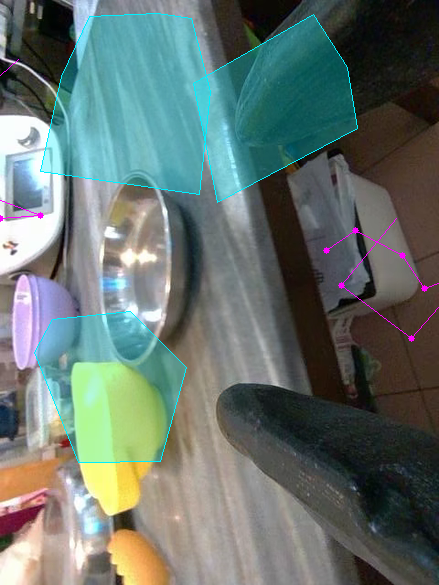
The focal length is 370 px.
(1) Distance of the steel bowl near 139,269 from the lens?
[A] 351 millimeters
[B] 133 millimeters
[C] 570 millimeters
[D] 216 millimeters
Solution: A
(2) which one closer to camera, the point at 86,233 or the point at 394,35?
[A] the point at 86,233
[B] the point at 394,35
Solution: B
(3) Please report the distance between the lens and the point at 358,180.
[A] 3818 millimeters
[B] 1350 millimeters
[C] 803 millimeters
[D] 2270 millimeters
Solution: C
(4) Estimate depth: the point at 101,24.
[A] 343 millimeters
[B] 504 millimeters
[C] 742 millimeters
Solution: B
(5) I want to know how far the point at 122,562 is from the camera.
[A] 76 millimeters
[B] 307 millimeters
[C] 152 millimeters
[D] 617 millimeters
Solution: B
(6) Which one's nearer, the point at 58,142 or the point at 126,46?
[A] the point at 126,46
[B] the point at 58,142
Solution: A
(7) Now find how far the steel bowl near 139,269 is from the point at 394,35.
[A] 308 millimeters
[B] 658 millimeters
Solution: A
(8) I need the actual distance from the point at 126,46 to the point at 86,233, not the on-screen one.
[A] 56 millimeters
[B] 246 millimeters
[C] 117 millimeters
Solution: B
